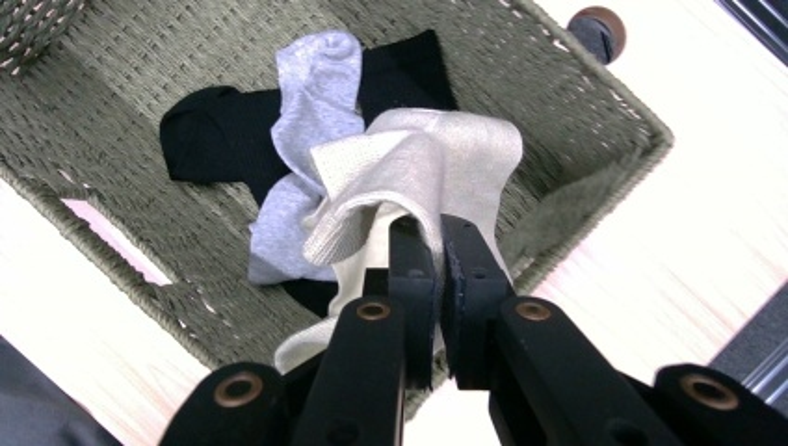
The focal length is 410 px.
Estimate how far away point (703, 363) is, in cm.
32.9
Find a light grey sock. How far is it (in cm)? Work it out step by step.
Position in the image: (318, 64)
Opposite edges: (292, 277), (329, 33)
Apparent size = √((329 − 292)² + (277 − 33)²) = 247 px
Real size ≈ 18.4 cm
Distance = focal length × real size ÷ apparent size = 410 × 18.4 ÷ 247 = 30.5 cm
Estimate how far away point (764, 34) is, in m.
0.325
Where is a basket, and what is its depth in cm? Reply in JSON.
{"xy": [145, 51], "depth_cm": 32.4}
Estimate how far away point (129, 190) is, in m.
0.312
